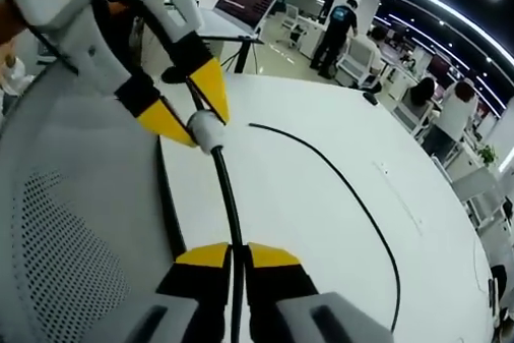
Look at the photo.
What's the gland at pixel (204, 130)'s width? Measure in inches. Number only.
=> 0.8
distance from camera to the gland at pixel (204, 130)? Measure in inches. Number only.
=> 5.3
